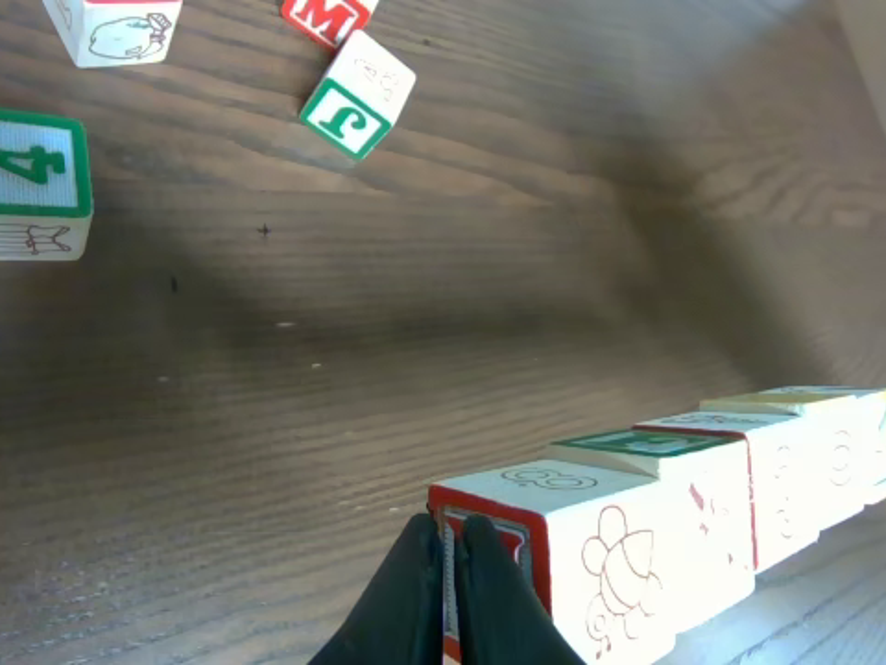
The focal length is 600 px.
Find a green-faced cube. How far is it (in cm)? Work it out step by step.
Location: (15, 154)
Edges: (16, 111), (16, 259)
Apparent size = 259 - 111 = 148 px
Actual size ~ 3.9 cm
Depth = focal length * actual size / apparent size = 600 * 3.9 / 148 = 15.8 cm
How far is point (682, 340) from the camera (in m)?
0.354
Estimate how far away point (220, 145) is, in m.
0.214
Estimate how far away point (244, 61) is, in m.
0.229
